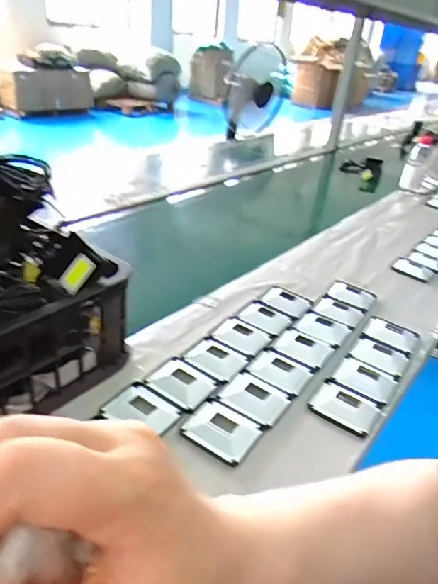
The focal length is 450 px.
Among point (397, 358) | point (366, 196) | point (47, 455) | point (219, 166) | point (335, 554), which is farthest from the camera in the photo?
point (219, 166)

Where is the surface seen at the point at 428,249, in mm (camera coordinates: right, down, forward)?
(517, -104, 1101)

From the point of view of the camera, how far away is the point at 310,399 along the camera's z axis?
0.576 metres

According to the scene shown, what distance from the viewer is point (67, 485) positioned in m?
0.124

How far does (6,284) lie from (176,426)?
0.812 ft

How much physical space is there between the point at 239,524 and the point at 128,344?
0.461 meters

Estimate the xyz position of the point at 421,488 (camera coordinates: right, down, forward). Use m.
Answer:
(0.129, 0.126, 0.285)

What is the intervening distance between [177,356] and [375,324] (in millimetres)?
349

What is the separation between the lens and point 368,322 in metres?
0.757

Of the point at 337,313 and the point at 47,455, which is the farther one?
the point at 337,313

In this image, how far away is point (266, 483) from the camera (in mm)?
474

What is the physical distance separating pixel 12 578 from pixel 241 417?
41.7cm

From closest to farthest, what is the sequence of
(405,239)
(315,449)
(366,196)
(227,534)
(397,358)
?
(227,534) < (315,449) < (397,358) < (405,239) < (366,196)

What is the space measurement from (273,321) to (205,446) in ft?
0.897

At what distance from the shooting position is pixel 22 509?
0.383 feet

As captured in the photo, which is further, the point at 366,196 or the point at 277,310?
the point at 366,196

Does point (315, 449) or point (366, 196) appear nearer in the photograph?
point (315, 449)

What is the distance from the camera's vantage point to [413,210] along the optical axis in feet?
4.786

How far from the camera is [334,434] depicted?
53.9 centimetres

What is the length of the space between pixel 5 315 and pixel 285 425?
33.5cm

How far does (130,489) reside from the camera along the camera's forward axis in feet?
0.443

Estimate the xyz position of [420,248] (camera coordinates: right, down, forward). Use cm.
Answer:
(49.6, -10.7, 109.6)

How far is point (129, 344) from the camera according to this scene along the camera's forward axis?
62.3cm
